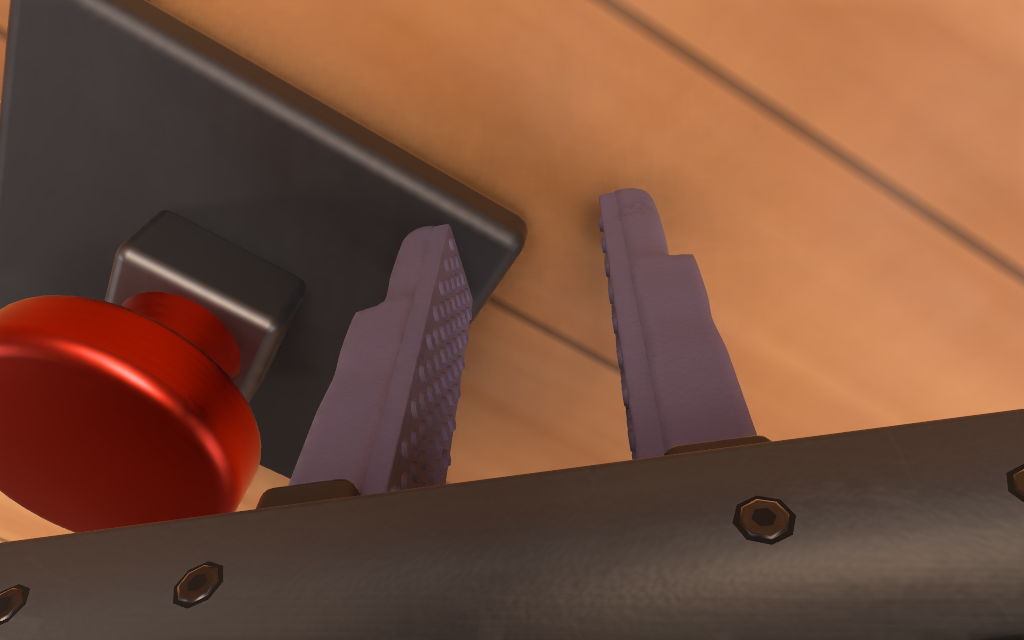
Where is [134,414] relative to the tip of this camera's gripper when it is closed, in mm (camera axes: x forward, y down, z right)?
(-33, 31, -67)

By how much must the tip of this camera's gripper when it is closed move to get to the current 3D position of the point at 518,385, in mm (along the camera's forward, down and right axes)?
(38, 32, -3)

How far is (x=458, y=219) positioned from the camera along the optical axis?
14.9cm

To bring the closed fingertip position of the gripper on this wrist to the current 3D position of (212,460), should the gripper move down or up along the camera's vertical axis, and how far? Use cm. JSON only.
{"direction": "down", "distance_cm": 3.9}

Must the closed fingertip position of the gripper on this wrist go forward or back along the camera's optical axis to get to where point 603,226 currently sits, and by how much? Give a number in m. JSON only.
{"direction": "back", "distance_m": 0.020}

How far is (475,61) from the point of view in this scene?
0.140m

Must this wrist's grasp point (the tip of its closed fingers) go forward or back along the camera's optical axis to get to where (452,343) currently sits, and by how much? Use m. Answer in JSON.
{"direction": "back", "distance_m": 0.018}

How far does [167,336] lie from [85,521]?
4.8 cm

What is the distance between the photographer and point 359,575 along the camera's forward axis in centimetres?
6.2

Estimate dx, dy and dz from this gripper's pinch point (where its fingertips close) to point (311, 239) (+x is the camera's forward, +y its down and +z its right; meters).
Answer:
(0.005, -0.003, -0.048)

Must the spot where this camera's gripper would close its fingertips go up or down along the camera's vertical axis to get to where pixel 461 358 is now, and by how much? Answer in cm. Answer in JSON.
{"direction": "down", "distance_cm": 2.2}

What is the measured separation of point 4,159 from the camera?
15.5 centimetres

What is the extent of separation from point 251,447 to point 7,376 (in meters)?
0.041

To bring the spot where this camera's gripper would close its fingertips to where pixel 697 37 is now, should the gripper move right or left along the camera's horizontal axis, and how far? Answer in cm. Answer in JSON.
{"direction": "right", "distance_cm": 3.0}

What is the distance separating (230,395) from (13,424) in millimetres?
38

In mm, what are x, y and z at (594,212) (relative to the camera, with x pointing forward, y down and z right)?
(156, -24, 18)

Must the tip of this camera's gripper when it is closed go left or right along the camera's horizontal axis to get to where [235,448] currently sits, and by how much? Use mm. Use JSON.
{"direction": "left", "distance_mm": 54}

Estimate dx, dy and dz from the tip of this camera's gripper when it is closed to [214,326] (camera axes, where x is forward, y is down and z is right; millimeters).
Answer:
(-3, 16, -66)

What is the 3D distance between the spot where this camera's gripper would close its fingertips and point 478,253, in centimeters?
1.2

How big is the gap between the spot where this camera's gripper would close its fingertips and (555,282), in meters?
0.019
